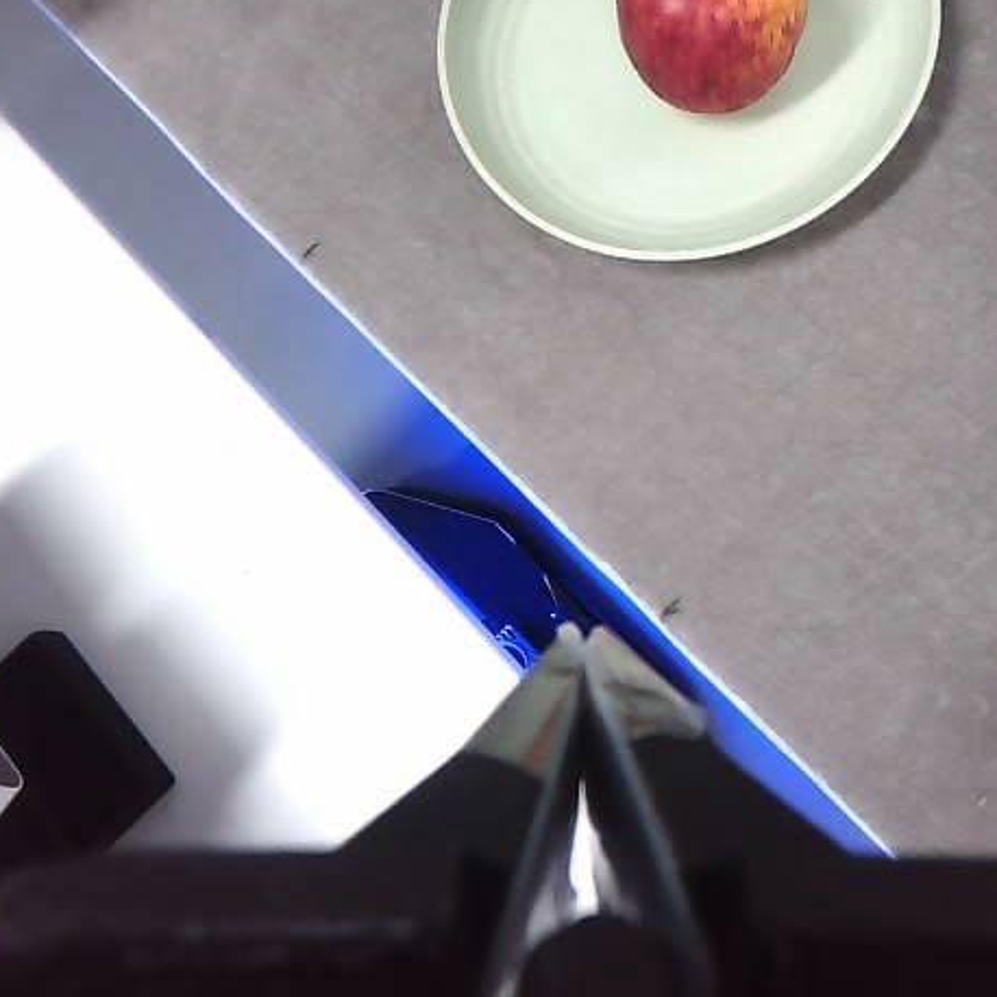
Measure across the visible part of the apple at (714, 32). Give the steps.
True size ≈ 6.6 cm
Opposite edges: (621, 32), (799, 32)
Size in the image = 799 − 621 = 178 px
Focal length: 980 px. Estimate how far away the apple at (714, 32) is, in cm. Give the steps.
Depth = focal length × true size ÷ size in the image = 980 × 6.6 ÷ 178 = 36.3 cm
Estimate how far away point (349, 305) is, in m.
0.421
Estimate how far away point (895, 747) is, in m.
0.358
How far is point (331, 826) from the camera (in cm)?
38.1
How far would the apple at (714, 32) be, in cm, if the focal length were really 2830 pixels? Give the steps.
Depth = focal length × true size ÷ size in the image = 2830 × 6.6 ÷ 178 = 104.9 cm
